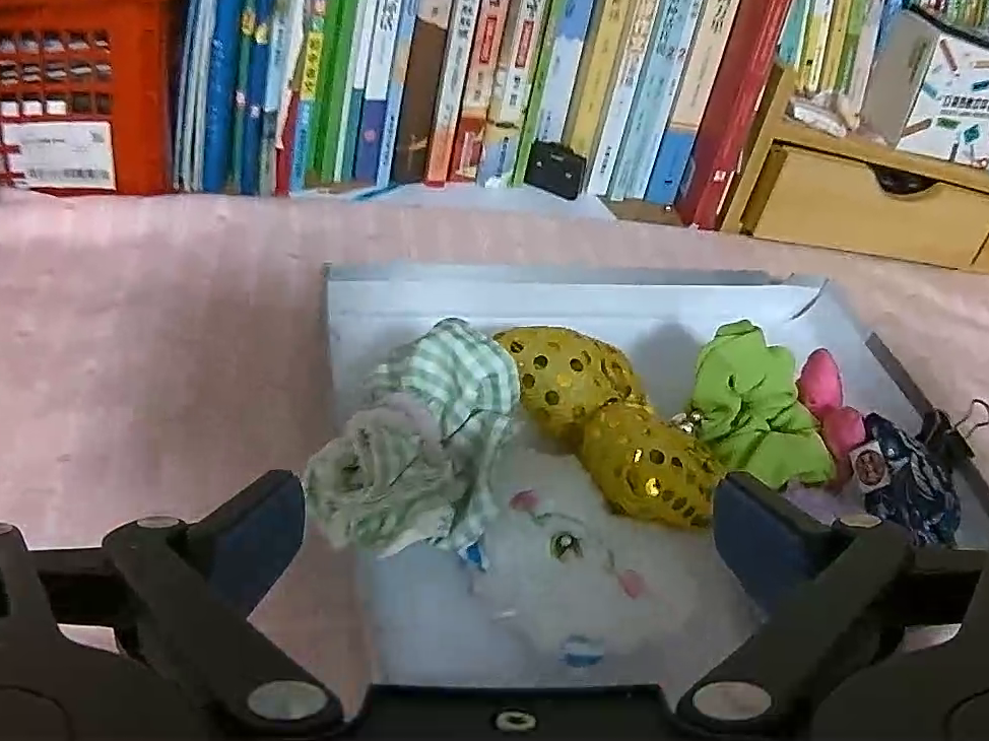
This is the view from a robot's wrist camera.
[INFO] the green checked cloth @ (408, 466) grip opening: 4.9cm
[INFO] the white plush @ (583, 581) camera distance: 23.3cm
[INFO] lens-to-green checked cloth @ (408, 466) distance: 22.4cm
